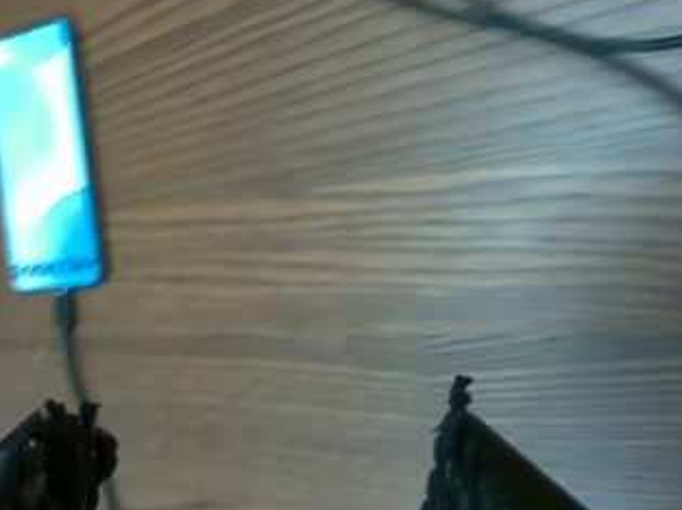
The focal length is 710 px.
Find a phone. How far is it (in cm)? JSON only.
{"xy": [31, 70], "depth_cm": 42.4}
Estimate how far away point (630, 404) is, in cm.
28.7
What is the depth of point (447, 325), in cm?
32.1
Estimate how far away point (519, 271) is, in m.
0.305
